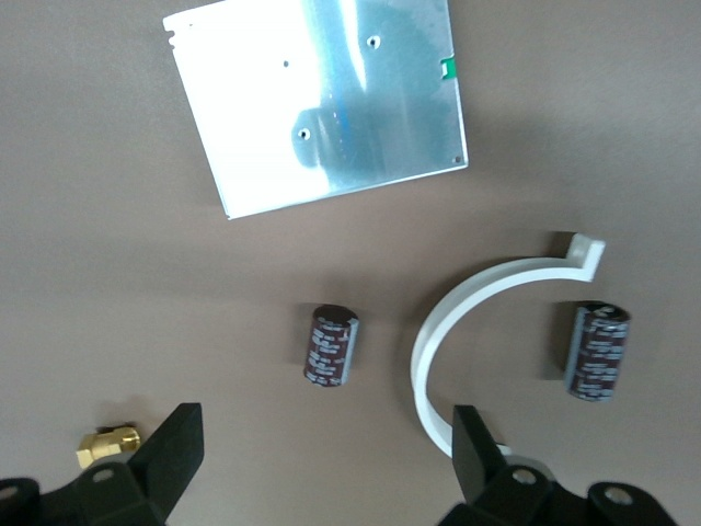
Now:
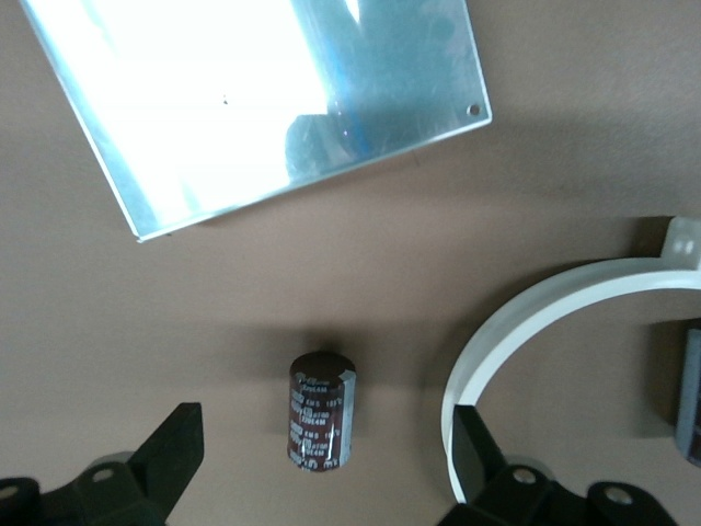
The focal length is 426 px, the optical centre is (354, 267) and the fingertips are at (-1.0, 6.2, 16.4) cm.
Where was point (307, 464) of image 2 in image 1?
[319, 380]
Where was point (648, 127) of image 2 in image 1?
[566, 173]
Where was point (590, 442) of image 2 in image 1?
[510, 380]
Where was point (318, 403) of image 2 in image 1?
[333, 338]
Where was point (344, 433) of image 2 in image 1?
[347, 361]
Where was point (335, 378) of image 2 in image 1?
[345, 323]
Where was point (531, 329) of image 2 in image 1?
[478, 298]
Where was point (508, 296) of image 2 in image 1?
[466, 276]
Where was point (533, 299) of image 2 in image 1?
[481, 279]
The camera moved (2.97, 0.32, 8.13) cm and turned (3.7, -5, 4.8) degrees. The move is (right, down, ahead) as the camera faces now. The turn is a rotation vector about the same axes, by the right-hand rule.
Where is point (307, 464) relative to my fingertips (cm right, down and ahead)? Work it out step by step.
Same point in image 1: (319, 380)
Lens distortion: small
Without the rotation = (319, 380) rotated by (-3.7, 5, -4.8) degrees = (367, 411)
Disparity in x = 367 − 307 = 60 px
Pixels from centre = 367 − 354 = 13 px
Depth = (focal length × move right − pixels from centre × move ahead) ÷ disparity = (426 × 2.97 − 13 × 8.13) ÷ 60 = (1265.22 − 105.69) ÷ 60 = 1159.53 ÷ 60 = 19.3 cm
Right of the camera = (x − centre x) × depth ÷ focal length = (307 − 354) × 19.3 ÷ 426 = -2.1 cm
Down from the camera = (y − centre y) × depth ÷ focal length = (464 − 267) × 19.3 ÷ 426 = 8.9 cm
Offset = (right, down, depth) − fingertips = (-2.1, 8.9, 19.3) − (-1.0, 6.2, 16.4) = (-1.1, 2.7, 2.9) cm
If I closed now, would that point be between the fingertips? no
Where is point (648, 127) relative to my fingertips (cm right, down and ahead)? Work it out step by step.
Same point in image 1: (566, 173)
Lens distortion: small
Without the rotation = (566, 173) rotated by (-3.7, 5, -4.8) degrees = (603, 178)
Disparity in y = 178 − 127 = 51 px
Pixels from centre = 178 − 267 = -89 px
Depth = (focal length × move down − pixels from centre × move ahead) ÷ disparity = (426 × 0.32 − (-89) × 8.13) ÷ 51 = (136.32 − (-723.57)) ÷ 51 = 859.89 ÷ 51 = 16.9 cm
Right of the camera ≈ 11.9 cm
Down from the camera ≈ -5.6 cm
Offset = (right, down, depth) − fingertips = (11.9, -5.6, 16.9) − (-1.0, 6.2, 16.4) = (12.9, -11.8, 0.5) cm
If I closed now, would that point be between the fingertips? no
